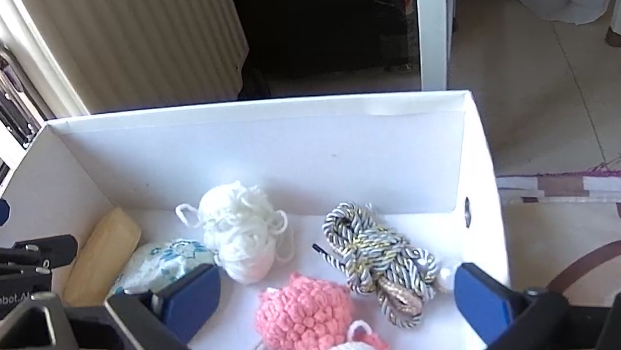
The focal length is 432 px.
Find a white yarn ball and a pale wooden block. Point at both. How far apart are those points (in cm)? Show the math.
White yarn ball: pixel (239, 230), depth ≈ 27.2 cm
Pale wooden block: pixel (103, 258), depth ≈ 28.8 cm
Difference in the image plane ≈ 11.9 cm
Depth difference = 28.8 − 27.2 = 1.6 cm
Straight-line distance = √(difference in the image plane² + depth difference²) = √(11.9² + 1.6²) = 12.0 cm
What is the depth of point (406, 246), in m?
0.26
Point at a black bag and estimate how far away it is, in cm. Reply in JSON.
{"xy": [326, 3], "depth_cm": 58.7}
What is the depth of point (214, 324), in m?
0.28
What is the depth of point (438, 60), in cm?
37.8
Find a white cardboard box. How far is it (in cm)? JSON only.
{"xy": [263, 137], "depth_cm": 25.1}
